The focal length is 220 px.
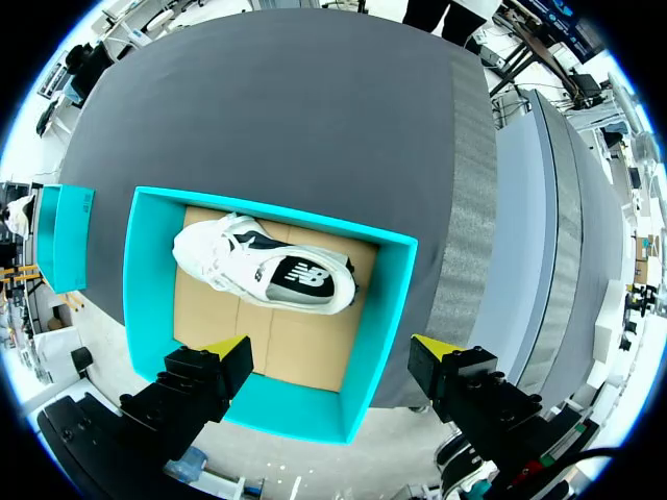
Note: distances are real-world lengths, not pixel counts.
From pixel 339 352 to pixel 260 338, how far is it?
0.464ft

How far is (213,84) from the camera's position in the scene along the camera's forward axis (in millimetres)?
331

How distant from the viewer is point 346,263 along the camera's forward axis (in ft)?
1.089

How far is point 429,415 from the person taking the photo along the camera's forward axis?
3.882ft

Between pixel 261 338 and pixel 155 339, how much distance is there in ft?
0.695

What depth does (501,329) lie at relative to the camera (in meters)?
0.541

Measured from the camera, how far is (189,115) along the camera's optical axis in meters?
0.333

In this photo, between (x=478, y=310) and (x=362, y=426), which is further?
(x=362, y=426)

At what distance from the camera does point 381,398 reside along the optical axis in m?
0.372

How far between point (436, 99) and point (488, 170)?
0.190m

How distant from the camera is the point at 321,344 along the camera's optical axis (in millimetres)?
358

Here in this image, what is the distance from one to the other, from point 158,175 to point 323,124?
1.175ft

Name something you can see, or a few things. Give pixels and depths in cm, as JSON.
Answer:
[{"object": "white sneaker", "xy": [266, 275], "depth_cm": 23.2}]

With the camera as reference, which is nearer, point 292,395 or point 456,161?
point 292,395

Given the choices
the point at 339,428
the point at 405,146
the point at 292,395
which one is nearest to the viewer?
the point at 339,428

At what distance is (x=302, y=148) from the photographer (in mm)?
346

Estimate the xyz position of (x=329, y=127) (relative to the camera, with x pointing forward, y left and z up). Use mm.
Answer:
(345, 4, 227)

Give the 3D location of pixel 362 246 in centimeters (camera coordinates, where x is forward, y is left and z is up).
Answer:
(35.1, -4.8, 1.4)
